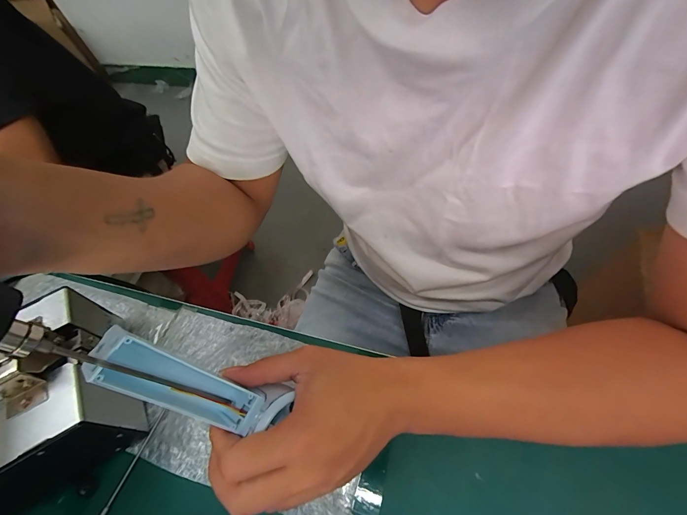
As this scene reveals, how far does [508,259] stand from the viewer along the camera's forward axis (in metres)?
0.32

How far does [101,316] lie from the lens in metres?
0.30

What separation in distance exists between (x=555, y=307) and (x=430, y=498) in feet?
1.08

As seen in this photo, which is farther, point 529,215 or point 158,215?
point 529,215

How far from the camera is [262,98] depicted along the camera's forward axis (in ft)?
0.84

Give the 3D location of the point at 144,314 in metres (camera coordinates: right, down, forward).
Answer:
(-0.207, 0.060, 0.336)

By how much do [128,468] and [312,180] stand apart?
29.7 cm

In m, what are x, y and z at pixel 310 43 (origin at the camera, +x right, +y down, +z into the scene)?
(-0.023, -0.147, 0.221)

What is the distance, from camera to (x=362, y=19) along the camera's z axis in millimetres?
195

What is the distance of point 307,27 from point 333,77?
34mm

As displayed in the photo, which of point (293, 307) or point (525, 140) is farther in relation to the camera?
point (293, 307)

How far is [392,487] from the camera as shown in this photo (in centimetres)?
23.7

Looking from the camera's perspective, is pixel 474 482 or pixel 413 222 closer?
pixel 474 482

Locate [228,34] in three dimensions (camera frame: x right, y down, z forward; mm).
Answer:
(-83, -160, 232)

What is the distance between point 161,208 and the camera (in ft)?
0.69

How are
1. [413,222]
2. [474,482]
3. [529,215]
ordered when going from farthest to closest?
[413,222], [529,215], [474,482]

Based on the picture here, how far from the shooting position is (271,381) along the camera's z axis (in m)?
0.23

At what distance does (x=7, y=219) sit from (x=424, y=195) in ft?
0.89

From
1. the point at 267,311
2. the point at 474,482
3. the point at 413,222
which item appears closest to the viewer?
the point at 474,482

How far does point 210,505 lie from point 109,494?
0.08 m

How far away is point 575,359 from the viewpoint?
22.3 cm

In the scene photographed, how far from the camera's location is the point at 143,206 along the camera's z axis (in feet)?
0.64

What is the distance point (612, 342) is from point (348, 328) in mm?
301
